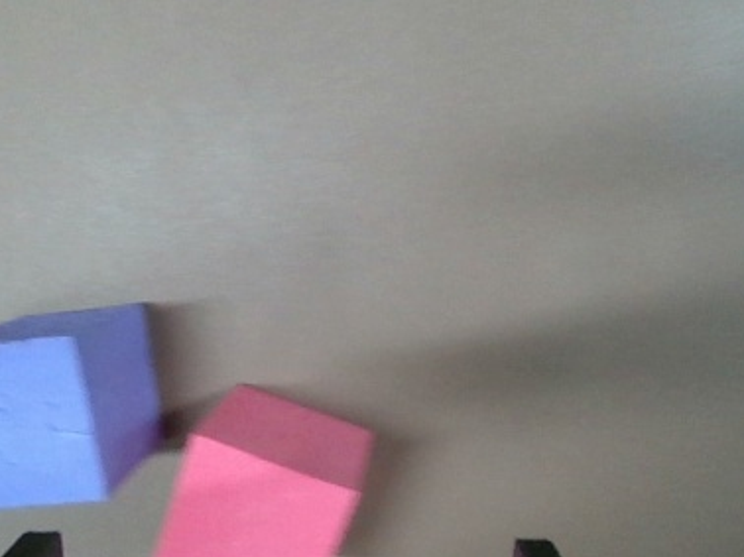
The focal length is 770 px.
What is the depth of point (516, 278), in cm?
29.6
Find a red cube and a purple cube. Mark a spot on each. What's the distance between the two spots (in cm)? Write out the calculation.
Red cube: at (262, 506), depth ≈ 26.2 cm
Purple cube: at (46, 406), depth ≈ 26.7 cm
Difference in the image plane ≈ 8.4 cm
Depth difference = 26.7 - 26.2 = 0.5 cm
Straight-line distance = √(difference in the image plane² + depth difference²) = √(8.4² + 0.5²) = 8.4 cm
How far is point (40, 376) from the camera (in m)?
0.265
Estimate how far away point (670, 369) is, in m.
0.293
